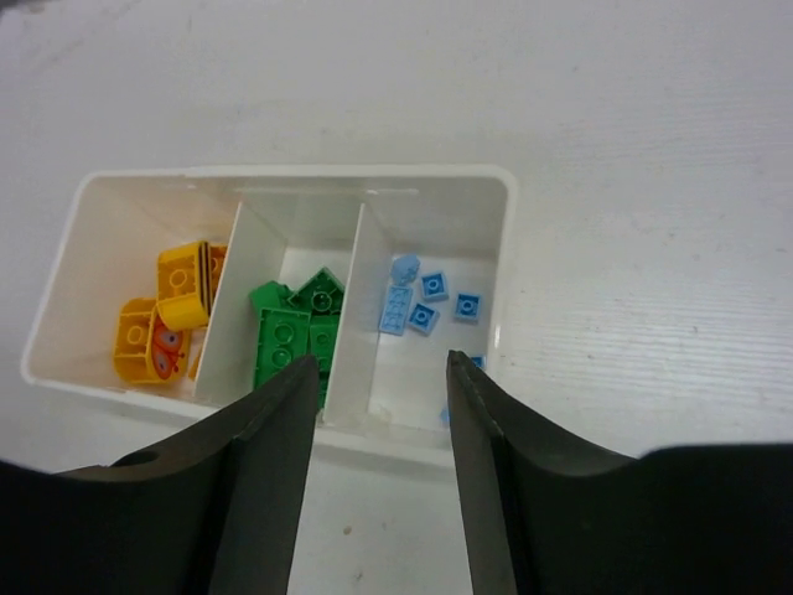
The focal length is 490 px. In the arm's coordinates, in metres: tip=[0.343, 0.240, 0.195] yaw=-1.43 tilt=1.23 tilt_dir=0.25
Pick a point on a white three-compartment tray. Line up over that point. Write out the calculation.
White three-compartment tray: at (290, 222)
Going straight down, the gripper lands at: (473, 418)
Gap right in the picture: about -0.110 m
Gap up in the picture: about 0.130 m
Picture right, in the arm's axes = (cos(yaw), sin(yaw)) = (cos(-1.43), sin(-1.43)) = (0.140, -0.990)
Picture up, in the arm's axes = (-sin(yaw), cos(yaw)) = (0.990, 0.140)
Move = gap right * picture right + gap up * picture up = -0.110 * (0.140, -0.990) + 0.130 * (0.990, 0.140) = (0.113, 0.127) m
Goal = tip + move = (0.343, 0.240) + (0.113, 0.127) = (0.456, 0.367) m
Distance to move = sqrt(0.113^2 + 0.127^2) = 0.170 m
Lined up already (within 0.02 m)? 0.170 >= 0.02, so no
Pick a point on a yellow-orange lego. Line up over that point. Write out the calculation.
Yellow-orange lego: at (182, 267)
Going straight down, the gripper lands at: (473, 418)
Gap right in the picture: about -0.190 m
Gap up in the picture: about 0.106 m
Picture right, in the arm's axes = (cos(yaw), sin(yaw)) = (cos(-1.43), sin(-1.43)) = (0.140, -0.990)
Picture up, in the arm's axes = (-sin(yaw), cos(yaw)) = (0.990, 0.140)
Move = gap right * picture right + gap up * picture up = -0.190 * (0.140, -0.990) + 0.106 * (0.990, 0.140) = (0.078, 0.203) m
Goal = tip + move = (0.343, 0.240) + (0.078, 0.203) = (0.421, 0.443) m
Distance to move = sqrt(0.078^2 + 0.203^2) = 0.217 m
Lined up already (within 0.02 m)? 0.217 >= 0.02, so no
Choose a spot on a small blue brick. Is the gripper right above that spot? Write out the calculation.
Small blue brick: at (400, 296)
Going straight down, the gripper lands at: (473, 418)
Gap right in the picture: about -0.041 m
Gap up in the picture: about 0.080 m
Picture right, in the arm's axes = (cos(yaw), sin(yaw)) = (cos(-1.43), sin(-1.43)) = (0.140, -0.990)
Picture up, in the arm's axes = (-sin(yaw), cos(yaw)) = (0.990, 0.140)
Move = gap right * picture right + gap up * picture up = -0.041 * (0.140, -0.990) + 0.080 * (0.990, 0.140) = (0.073, 0.052) m
Goal = tip + move = (0.343, 0.240) + (0.073, 0.052) = (0.416, 0.292) m
Distance to move = sqrt(0.073^2 + 0.052^2) = 0.090 m
Lined up (within 0.02 m)? 0.090 >= 0.02, so no
